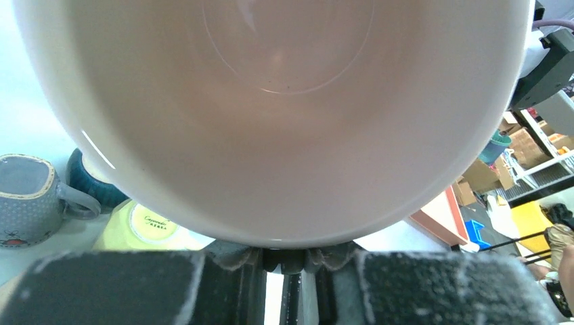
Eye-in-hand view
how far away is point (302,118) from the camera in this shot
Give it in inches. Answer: 5.3
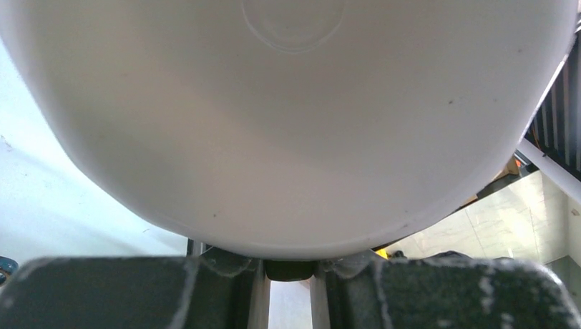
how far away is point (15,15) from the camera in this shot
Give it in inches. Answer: 3.0
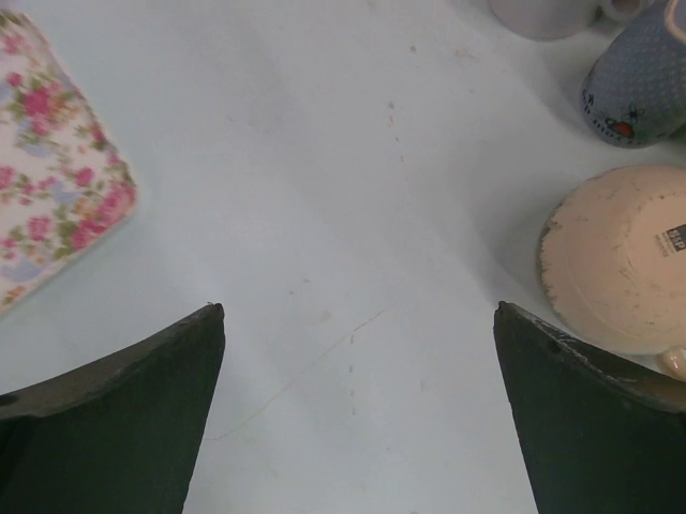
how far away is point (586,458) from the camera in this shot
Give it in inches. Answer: 3.4
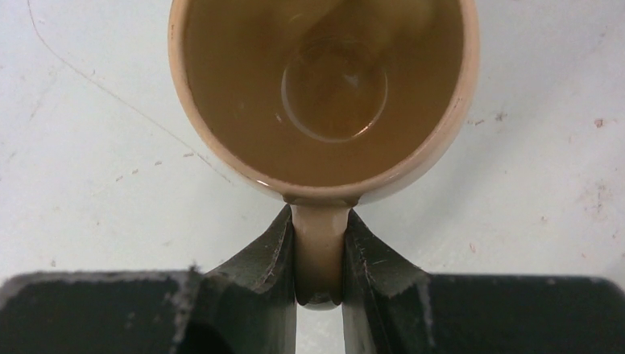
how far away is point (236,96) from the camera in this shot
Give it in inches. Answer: 4.9
